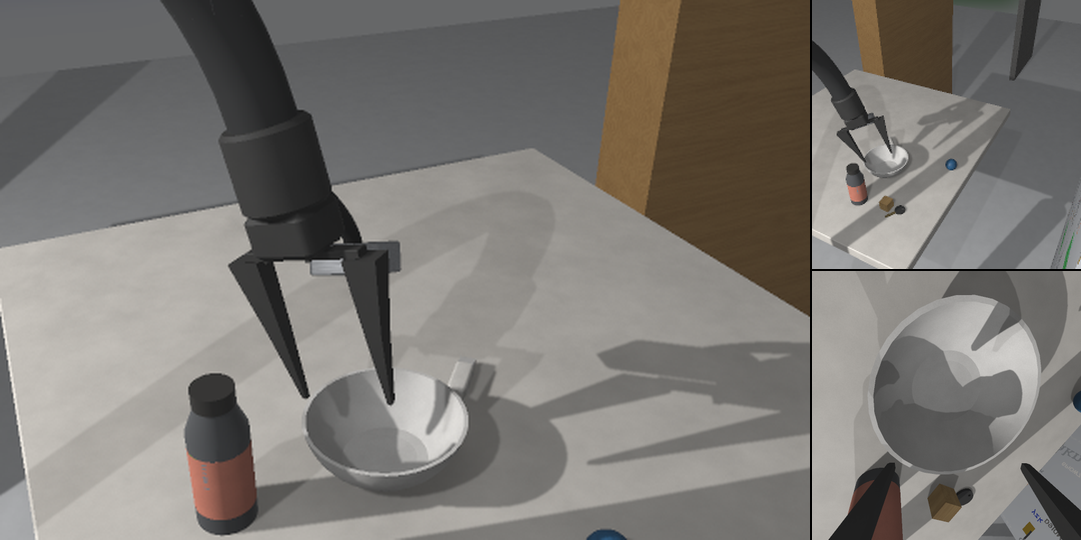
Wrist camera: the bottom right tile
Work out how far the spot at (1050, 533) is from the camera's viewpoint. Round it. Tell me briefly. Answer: The distance from the camera to the spot at (1050, 533) is 42 centimeters.
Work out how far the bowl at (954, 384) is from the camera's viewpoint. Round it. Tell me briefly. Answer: The distance from the camera to the bowl at (954, 384) is 14 centimeters.
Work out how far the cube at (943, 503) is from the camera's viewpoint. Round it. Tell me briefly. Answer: The distance from the camera to the cube at (943, 503) is 17 centimeters.
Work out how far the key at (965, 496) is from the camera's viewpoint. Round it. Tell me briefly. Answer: The distance from the camera to the key at (965, 496) is 21 centimeters.
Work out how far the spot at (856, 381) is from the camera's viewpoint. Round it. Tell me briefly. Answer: The distance from the camera to the spot at (856, 381) is 12 centimeters.
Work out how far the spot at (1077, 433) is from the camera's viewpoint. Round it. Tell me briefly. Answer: The distance from the camera to the spot at (1077, 433) is 49 centimeters.
